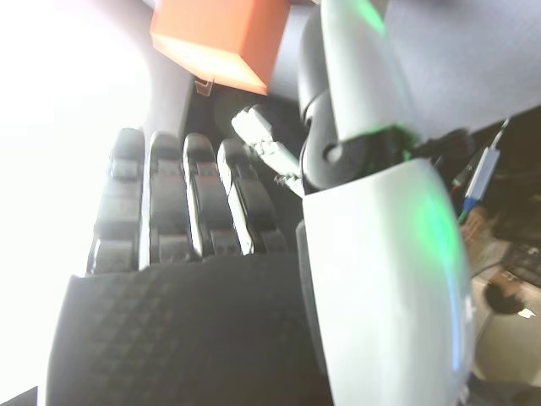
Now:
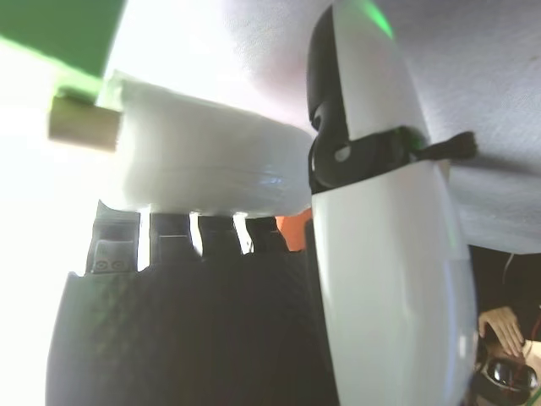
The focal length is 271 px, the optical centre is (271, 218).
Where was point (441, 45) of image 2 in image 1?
out of view
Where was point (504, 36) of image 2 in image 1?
out of view
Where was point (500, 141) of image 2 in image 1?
out of view
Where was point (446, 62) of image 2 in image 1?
out of view
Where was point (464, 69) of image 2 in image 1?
out of view
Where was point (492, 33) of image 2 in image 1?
out of view
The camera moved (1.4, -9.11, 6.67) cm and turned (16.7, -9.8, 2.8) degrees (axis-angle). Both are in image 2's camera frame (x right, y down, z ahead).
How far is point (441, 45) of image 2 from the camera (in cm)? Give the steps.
Same point in image 1: out of view, so can't triangulate
Depth ≈ 9.9 cm
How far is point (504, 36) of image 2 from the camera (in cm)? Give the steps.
Same point in image 1: out of view, so can't triangulate
Depth ≈ 8.8 cm
